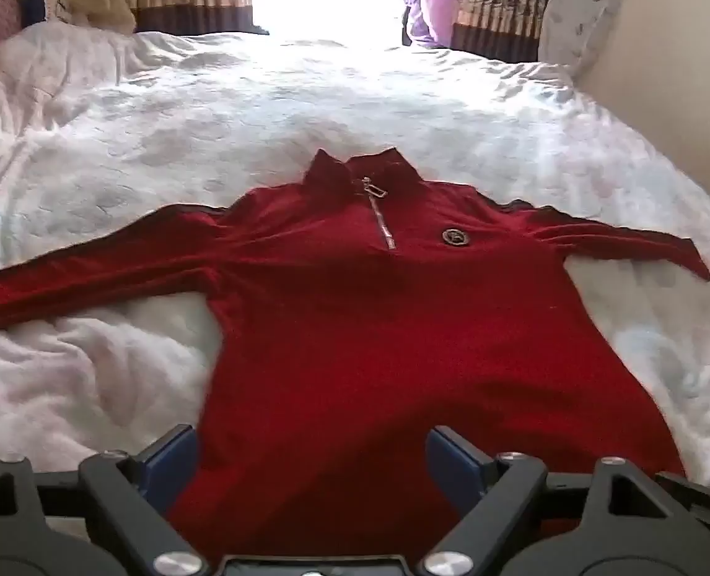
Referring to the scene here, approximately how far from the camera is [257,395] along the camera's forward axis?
1.238 feet

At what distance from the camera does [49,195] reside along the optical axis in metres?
0.635

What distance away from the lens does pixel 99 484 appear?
7.3 centimetres

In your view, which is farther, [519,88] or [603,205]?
[519,88]

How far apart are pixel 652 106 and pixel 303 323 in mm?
2014

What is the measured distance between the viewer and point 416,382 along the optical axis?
395 mm

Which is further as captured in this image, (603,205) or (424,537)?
(603,205)

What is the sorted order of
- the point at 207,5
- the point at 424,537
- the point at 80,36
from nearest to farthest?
the point at 424,537, the point at 80,36, the point at 207,5

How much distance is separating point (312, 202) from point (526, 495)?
59.9 centimetres

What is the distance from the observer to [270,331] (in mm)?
442

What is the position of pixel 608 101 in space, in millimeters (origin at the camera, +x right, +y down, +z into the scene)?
(1250, -924, 1885)

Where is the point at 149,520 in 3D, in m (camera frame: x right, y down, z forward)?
(-0.034, 0.039, 0.066)

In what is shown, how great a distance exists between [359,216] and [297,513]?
0.421 m

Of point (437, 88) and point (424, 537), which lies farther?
point (437, 88)

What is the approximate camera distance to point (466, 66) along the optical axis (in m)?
1.492

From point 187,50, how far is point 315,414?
4.587 ft

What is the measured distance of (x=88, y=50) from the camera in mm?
1087

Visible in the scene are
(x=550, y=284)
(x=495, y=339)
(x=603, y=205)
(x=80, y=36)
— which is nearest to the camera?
(x=495, y=339)

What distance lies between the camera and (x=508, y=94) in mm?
1300

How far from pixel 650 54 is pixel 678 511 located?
2.278 meters

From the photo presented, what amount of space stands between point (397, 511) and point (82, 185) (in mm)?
679

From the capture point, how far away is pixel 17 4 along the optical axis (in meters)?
1.084

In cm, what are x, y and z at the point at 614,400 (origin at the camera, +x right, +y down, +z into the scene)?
(25.4, 10.3, 38.8)
